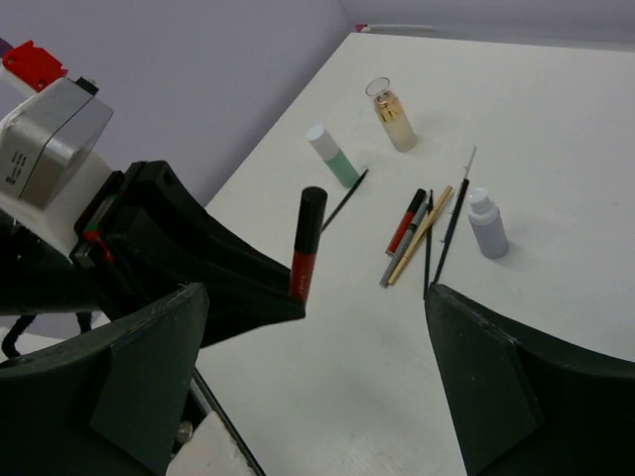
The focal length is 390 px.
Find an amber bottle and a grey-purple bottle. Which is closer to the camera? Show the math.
Amber bottle: at (395, 116), depth ~ 55.0 cm
Grey-purple bottle: at (486, 223), depth ~ 39.7 cm
Depths: 39.7 < 55.0
Answer: grey-purple bottle
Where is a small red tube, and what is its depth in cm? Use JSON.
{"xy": [401, 234], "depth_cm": 52.2}
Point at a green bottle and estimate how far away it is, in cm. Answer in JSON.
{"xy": [332, 157], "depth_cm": 56.8}
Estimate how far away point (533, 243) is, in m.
0.436
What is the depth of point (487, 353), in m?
0.093
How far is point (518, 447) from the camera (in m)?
0.079
